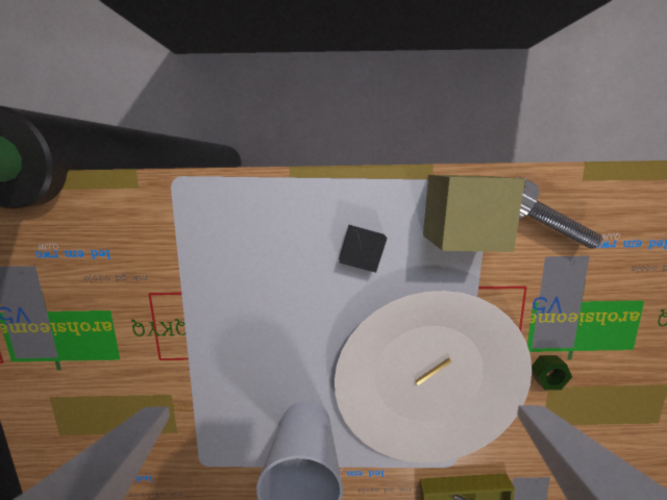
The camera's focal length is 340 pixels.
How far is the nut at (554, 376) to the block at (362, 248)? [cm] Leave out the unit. 26.5
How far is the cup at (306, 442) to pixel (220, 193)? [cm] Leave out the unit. 25.1
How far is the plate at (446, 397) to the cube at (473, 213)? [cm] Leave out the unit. 22.5
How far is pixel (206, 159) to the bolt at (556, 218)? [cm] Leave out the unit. 60.8
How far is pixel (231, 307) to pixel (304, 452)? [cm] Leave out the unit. 15.5
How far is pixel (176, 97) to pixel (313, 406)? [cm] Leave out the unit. 87.5
